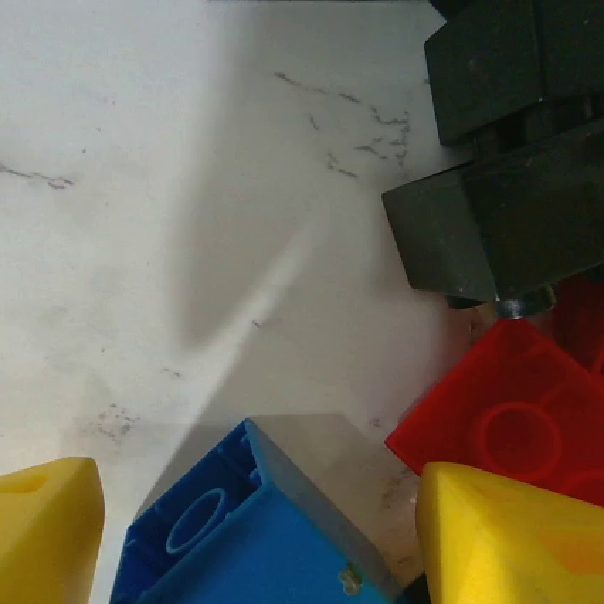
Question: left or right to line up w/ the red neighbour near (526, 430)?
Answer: Right

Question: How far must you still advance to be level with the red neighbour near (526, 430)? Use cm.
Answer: 0.6 centimeters

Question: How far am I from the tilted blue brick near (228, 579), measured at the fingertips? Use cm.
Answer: 2.2 centimeters

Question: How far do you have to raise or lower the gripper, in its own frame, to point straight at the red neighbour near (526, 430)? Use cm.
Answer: 0.9 centimeters up

